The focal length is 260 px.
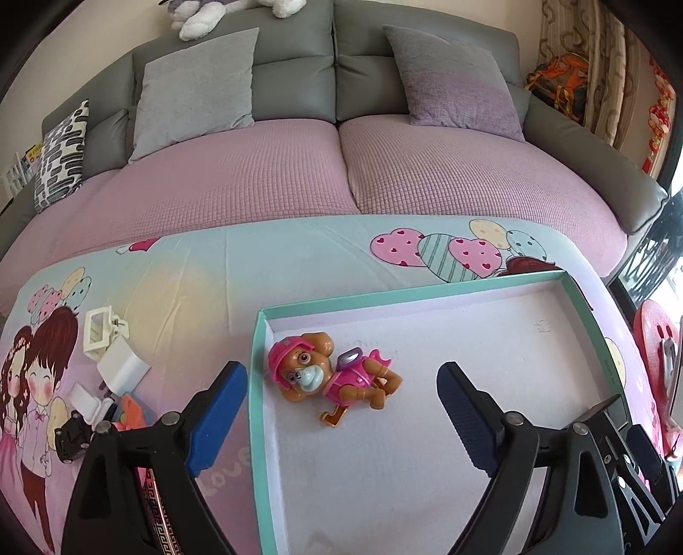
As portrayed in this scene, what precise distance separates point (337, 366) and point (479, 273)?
6.72 inches

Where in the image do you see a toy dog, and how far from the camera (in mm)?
(333,378), 152 mm

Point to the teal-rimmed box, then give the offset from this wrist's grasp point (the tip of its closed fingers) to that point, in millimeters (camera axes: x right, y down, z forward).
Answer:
(255, 384), offset (-53, 22, 20)

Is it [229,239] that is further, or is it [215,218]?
[215,218]

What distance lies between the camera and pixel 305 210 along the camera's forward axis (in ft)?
1.135

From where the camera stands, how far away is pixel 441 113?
1.754 feet

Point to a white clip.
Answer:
[100,331]

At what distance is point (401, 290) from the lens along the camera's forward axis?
0.612 ft

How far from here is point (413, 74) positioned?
51.1cm

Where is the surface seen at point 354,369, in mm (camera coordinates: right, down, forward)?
(9, 46, 155)

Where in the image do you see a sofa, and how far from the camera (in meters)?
[299, 171], 0.398 meters

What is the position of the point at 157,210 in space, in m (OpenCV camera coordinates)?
(-0.305, -0.140, 0.343)

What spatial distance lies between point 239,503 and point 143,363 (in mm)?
137

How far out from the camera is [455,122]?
552 mm

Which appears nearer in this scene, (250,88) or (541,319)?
(541,319)

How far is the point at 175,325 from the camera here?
206 mm

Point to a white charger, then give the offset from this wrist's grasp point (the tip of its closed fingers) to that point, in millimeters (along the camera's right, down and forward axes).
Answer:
(122, 367), offset (-181, 26, 25)

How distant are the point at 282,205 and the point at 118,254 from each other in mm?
258

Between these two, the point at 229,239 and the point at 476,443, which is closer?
the point at 476,443

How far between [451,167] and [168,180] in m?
0.530

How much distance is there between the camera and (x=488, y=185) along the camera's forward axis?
367 mm

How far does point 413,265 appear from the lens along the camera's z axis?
9.53 inches
